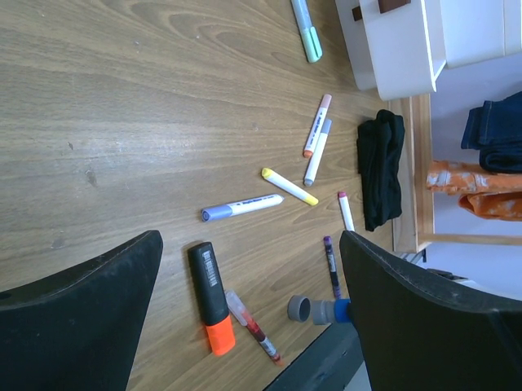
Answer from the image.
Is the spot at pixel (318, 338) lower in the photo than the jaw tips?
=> Yes
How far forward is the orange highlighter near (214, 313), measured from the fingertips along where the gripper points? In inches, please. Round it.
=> 1 inch
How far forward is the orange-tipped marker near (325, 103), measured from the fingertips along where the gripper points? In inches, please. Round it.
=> 14 inches
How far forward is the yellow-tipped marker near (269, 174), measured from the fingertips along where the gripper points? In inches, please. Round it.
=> 7 inches
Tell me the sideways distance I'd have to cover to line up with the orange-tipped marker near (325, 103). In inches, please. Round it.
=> Right: 4 inches
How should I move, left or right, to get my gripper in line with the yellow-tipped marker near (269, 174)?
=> Right
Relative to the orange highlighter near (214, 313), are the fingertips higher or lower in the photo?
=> Higher
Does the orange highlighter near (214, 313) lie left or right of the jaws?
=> Left
